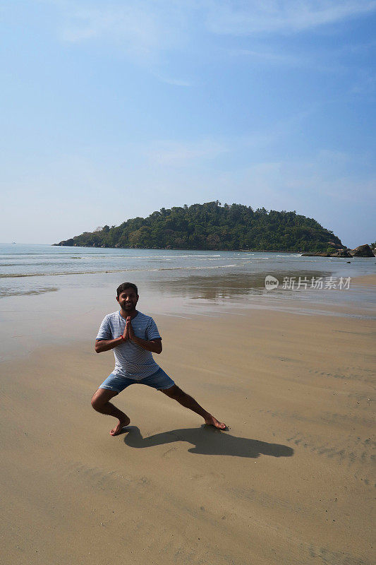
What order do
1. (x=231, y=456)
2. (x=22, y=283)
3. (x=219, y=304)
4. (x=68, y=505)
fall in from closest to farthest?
(x=68, y=505)
(x=231, y=456)
(x=219, y=304)
(x=22, y=283)

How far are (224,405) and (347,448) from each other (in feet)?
4.43

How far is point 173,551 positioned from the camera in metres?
2.02

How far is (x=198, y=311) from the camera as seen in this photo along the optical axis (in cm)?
959

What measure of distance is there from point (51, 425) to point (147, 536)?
175cm

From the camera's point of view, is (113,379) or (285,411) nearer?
(113,379)

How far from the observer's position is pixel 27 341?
630 cm

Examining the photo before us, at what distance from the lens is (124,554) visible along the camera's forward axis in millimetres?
1996

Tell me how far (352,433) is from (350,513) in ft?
3.76

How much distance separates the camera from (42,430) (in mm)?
3334

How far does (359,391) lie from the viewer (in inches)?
169

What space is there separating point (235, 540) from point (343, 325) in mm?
6799

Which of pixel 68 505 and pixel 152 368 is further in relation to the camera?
pixel 152 368

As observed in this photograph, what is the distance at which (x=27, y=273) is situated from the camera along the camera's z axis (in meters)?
23.3

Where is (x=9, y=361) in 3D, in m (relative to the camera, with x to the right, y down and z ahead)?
(-2.81, 1.24, 5.25)

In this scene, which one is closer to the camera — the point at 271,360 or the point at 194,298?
the point at 271,360

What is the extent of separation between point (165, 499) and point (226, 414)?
1402mm

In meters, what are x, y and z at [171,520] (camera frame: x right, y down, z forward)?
(-0.11, 1.59, 2.22)

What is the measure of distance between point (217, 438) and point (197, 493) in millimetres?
772

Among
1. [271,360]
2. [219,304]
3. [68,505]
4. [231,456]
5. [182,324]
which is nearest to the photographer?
[68,505]

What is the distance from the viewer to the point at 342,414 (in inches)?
146

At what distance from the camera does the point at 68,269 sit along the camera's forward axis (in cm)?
2839

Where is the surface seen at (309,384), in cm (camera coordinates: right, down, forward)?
(164, 138, 451)
